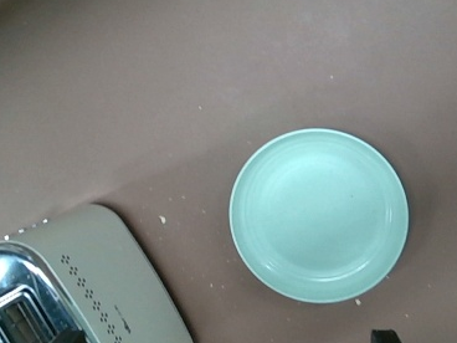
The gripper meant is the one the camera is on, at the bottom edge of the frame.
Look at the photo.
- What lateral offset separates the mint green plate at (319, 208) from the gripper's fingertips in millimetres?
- right by 76 millimetres
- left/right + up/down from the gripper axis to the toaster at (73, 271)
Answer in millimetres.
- left by 168 millimetres and down by 71 millimetres
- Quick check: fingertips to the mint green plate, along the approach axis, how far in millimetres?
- about 385 millimetres
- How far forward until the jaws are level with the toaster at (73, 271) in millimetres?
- about 285 millimetres
